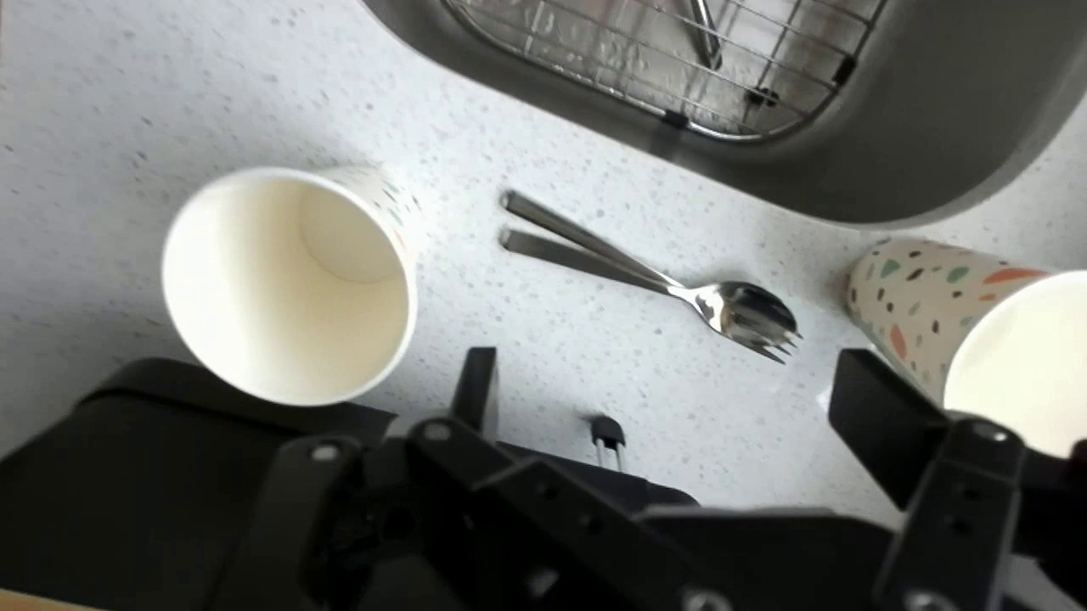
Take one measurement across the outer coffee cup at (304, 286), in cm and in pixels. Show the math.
Real span ≈ 8.8 cm
Edge pixels: (161, 286), (416, 286)
Span in pixels = 416 − 161 = 255 px
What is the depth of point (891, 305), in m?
0.299
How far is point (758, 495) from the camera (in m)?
0.399
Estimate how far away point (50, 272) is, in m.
0.329
